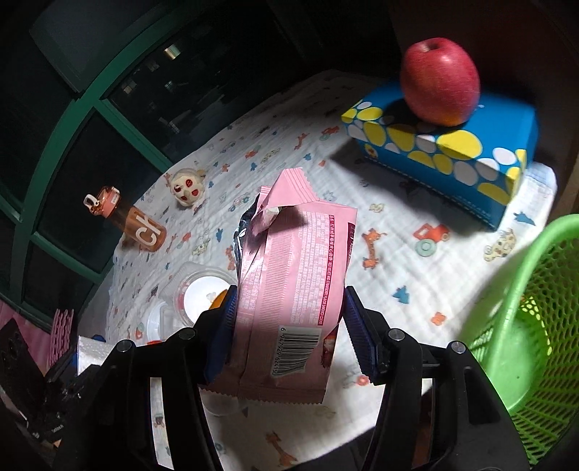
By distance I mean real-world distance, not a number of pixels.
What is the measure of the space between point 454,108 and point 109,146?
811mm

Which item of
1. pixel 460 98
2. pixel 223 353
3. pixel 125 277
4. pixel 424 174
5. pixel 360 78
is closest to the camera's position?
pixel 223 353

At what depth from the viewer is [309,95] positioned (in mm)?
542

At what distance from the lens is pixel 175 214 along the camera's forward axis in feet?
1.80

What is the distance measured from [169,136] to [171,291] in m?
0.52

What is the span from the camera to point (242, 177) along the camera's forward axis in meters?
0.46

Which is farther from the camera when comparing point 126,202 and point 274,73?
point 274,73

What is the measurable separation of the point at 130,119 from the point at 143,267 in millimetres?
445

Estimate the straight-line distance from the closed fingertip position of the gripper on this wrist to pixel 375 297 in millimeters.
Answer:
114

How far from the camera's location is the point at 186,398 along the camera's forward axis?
45 mm

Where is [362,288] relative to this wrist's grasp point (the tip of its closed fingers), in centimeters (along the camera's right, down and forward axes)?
(7.2, 2.0, 8.7)

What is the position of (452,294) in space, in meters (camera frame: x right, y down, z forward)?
(0.148, 0.055, 0.160)

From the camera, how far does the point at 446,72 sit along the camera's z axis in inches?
4.30

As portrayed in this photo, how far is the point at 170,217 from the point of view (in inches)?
21.93

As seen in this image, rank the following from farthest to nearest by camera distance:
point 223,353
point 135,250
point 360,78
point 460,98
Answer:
point 135,250, point 360,78, point 460,98, point 223,353

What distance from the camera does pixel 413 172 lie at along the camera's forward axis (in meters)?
0.23

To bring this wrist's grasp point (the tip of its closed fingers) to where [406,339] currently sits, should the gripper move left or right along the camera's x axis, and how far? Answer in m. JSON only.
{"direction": "right", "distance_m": 0.044}

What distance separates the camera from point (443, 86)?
0.12m

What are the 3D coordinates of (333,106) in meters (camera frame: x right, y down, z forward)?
(0.096, -0.292, 0.447)

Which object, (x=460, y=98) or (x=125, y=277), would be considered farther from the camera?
(x=125, y=277)

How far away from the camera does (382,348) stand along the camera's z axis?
2.78 inches

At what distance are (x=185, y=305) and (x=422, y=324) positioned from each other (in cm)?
27.9

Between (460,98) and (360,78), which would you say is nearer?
(460,98)

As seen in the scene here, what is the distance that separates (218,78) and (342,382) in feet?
2.50

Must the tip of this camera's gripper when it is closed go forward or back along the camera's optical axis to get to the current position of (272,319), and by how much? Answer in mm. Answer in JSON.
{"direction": "back", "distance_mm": 29}

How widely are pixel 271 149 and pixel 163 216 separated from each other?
0.39 meters

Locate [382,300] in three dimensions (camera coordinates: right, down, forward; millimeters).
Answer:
(88, 65, 198)
